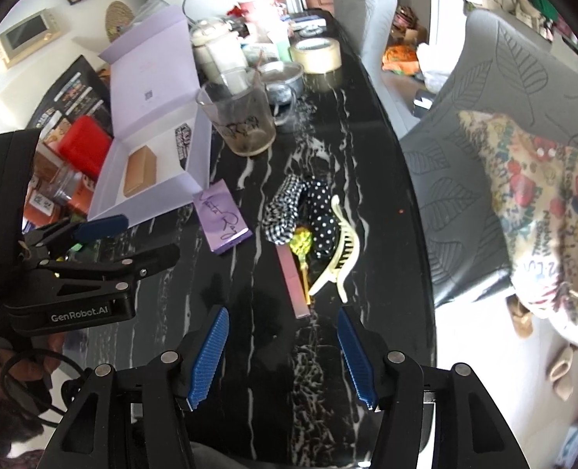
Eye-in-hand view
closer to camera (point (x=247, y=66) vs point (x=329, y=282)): Point (x=329, y=282).
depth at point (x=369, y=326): 211 millimeters.
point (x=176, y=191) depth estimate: 294 millimeters.
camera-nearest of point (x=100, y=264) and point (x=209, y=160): Point (x=100, y=264).
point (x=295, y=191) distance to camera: 263 millimeters.
